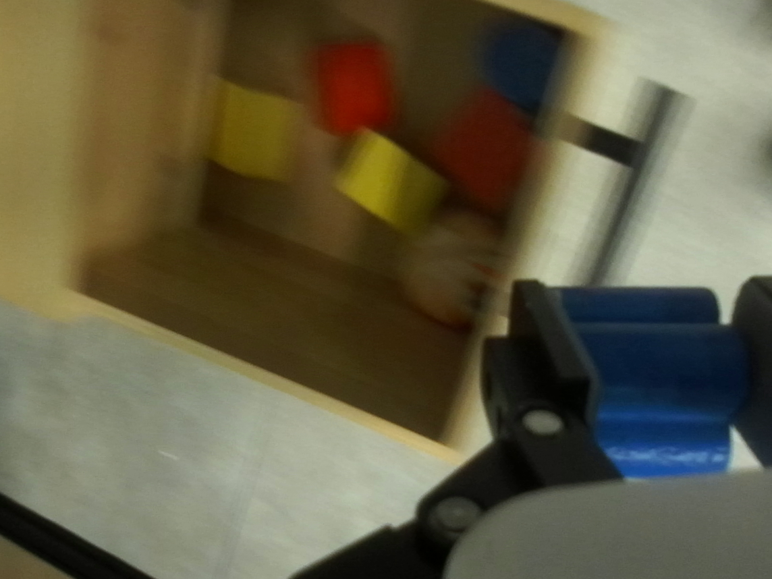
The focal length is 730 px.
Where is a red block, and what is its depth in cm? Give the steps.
Position in the image: (354, 69)
Opposite edges: (352, 42), (358, 130)
Span in the image = √((358 − 352)² + (130 − 42)²) = 88 px
True span ≈ 4.2 cm
Depth = focal length × true span ÷ span in the image = 730 × 4.2 ÷ 88 = 34.8 cm
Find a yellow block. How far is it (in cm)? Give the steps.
Position in the image: (390, 182)
Opposite edges: (349, 156), (434, 210)
Span in the image = √((434 − 349)² + (210 − 156)²) = 101 px
True span ≈ 5.1 cm
Depth = focal length × true span ÷ span in the image = 730 × 5.1 ÷ 101 = 36.9 cm
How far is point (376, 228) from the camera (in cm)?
39.4
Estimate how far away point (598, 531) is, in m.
0.076
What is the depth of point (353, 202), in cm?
39.2
